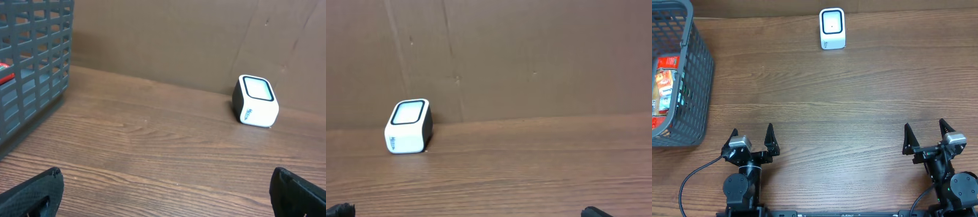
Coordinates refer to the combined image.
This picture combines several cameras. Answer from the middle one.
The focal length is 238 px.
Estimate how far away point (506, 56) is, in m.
0.557
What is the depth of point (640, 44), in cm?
49.1
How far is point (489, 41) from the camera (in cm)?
55.0
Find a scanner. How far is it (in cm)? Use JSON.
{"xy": [408, 126], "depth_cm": 52.1}
